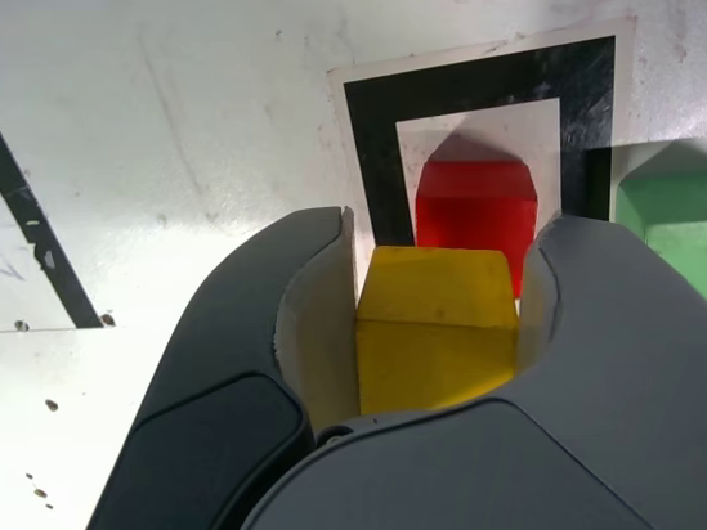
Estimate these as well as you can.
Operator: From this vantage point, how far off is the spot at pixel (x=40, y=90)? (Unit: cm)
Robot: Around 22.3 centimeters.
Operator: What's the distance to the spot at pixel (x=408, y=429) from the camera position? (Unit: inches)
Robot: Close to 2.4 inches.
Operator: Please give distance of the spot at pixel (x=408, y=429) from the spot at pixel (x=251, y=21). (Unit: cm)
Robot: Straight line: 17.8 centimeters.
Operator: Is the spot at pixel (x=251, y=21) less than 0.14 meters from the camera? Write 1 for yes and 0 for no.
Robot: 0
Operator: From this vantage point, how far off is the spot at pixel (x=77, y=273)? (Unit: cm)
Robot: Estimated at 27.3 centimeters.
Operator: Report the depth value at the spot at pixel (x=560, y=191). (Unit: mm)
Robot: Looks like 199 millimeters.
